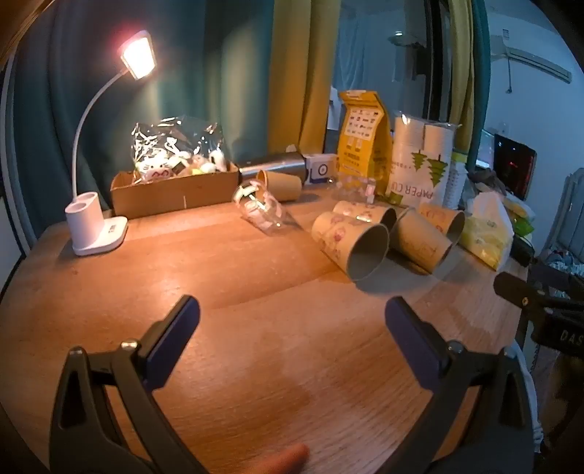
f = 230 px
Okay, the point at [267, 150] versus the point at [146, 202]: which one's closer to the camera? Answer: The point at [146, 202].
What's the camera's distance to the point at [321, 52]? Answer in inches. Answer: Roughly 15.5in.
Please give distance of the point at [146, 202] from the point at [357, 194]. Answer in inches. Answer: Roughly 17.2in.
